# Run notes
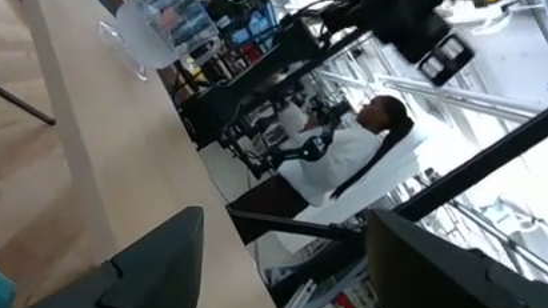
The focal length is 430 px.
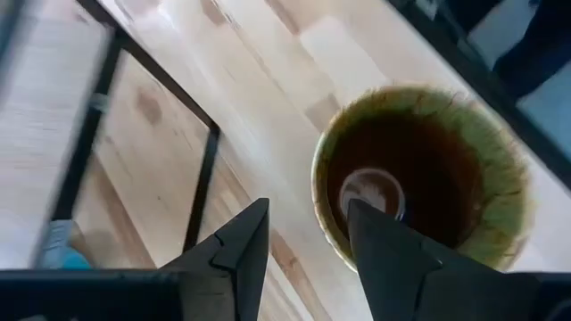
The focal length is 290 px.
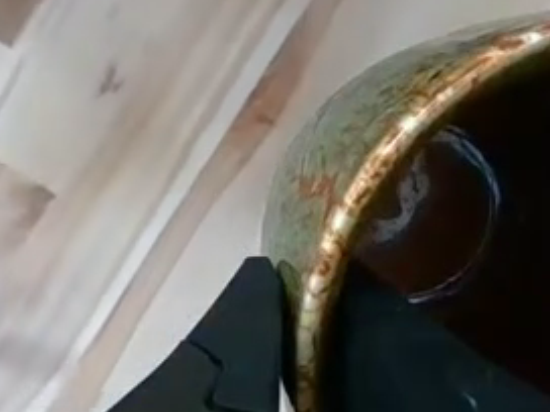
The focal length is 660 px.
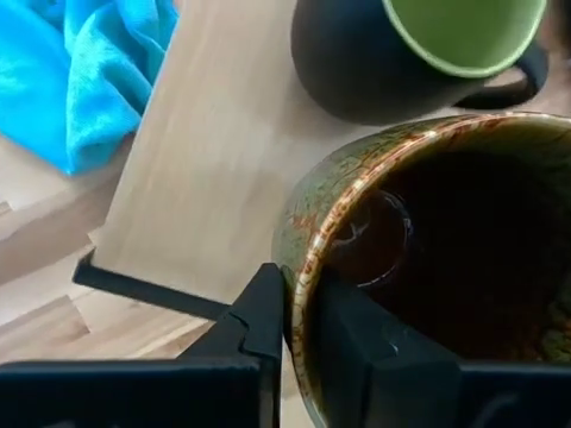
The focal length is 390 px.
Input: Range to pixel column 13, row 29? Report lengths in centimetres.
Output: 31.8
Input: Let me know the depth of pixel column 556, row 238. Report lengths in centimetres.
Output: 12.8
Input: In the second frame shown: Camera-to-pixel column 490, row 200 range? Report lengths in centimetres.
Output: 14.3
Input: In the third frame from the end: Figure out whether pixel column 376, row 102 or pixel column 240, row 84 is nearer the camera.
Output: pixel column 376, row 102
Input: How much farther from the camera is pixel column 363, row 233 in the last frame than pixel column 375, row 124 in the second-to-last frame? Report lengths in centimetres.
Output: 8.4
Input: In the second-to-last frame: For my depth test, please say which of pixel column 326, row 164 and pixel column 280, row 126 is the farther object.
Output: pixel column 280, row 126
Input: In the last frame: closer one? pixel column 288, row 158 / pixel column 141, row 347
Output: pixel column 288, row 158
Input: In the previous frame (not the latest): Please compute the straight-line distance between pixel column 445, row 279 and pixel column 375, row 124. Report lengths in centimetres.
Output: 9.8
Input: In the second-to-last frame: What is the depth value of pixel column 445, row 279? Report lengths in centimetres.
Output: 17.9
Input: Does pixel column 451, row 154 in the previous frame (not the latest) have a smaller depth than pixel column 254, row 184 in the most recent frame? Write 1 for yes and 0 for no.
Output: 1
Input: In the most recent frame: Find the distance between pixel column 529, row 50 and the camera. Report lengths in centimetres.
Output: 19.8
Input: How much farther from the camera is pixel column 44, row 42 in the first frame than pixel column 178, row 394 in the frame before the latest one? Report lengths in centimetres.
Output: 18.0
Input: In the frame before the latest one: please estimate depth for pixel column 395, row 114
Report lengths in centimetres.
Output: 8.7
